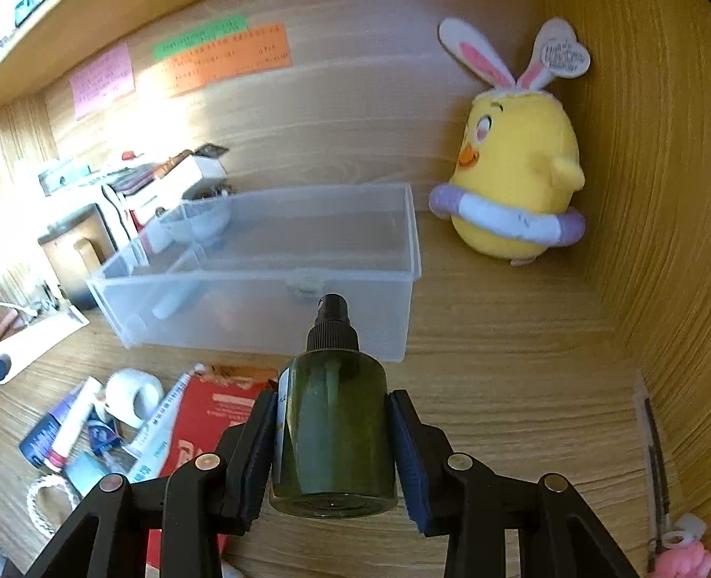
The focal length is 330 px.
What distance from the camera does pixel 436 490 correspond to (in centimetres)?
6.7

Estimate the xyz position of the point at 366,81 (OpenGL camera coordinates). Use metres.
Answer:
(0.018, 0.251, -0.341)

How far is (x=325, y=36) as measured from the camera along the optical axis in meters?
0.31

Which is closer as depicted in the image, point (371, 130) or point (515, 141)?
point (515, 141)

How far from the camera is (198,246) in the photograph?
360 millimetres

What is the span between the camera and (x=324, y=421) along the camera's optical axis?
0.09 m

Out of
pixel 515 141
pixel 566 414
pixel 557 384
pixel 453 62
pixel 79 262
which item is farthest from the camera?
pixel 453 62

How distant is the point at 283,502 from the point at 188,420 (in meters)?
0.11

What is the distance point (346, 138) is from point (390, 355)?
0.29m

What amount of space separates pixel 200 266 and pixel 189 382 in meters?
0.21

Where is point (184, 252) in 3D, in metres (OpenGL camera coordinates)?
(-0.195, 0.046, -0.342)

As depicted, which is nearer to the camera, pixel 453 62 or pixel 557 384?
pixel 557 384

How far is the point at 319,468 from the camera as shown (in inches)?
3.14

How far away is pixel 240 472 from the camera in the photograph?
0.07 meters

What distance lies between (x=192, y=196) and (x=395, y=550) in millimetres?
431

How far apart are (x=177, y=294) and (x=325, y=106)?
0.963ft

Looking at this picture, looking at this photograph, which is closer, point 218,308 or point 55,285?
point 218,308

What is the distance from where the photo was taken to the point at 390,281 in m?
0.18

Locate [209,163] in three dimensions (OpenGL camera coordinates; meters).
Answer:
(-0.187, 0.169, -0.379)

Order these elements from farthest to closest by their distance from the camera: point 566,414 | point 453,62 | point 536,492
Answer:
point 453,62 → point 566,414 → point 536,492

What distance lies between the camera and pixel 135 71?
320 millimetres

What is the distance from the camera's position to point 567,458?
0.15 metres

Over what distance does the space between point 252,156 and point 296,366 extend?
381mm
